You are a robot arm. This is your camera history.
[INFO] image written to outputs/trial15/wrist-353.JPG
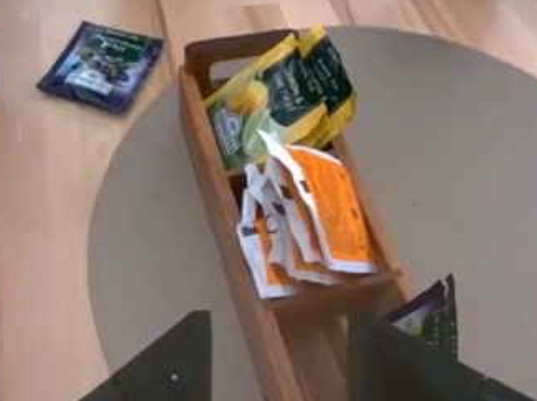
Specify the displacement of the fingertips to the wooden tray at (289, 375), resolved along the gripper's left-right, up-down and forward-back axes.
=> right 0.012 m, down 0.080 m and forward 0.102 m
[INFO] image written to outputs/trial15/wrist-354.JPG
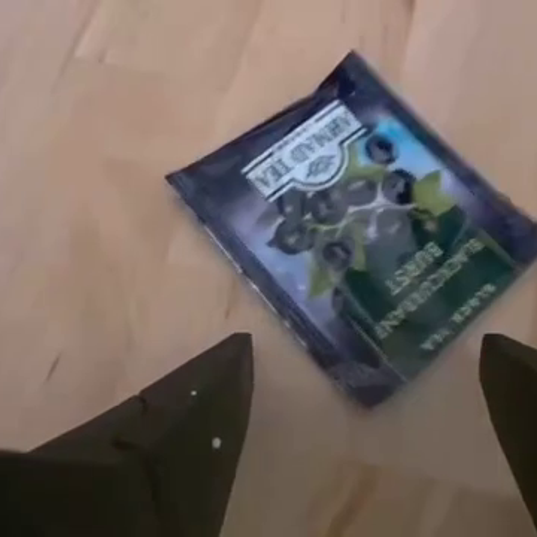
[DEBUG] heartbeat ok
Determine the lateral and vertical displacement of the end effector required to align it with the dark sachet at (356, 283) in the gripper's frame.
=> left 0.004 m and up 0.012 m
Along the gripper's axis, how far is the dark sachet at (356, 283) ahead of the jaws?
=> 0.012 m
